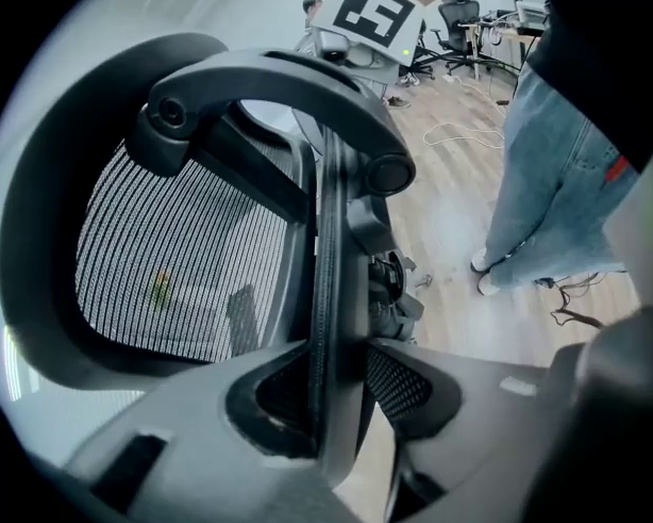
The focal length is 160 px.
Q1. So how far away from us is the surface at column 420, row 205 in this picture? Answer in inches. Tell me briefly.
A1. Depth: 40.1 inches.

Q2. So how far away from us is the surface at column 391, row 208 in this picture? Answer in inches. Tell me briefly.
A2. Depth: 45.5 inches.

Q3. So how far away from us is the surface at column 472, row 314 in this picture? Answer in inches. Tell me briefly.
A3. Depth: 26.1 inches.

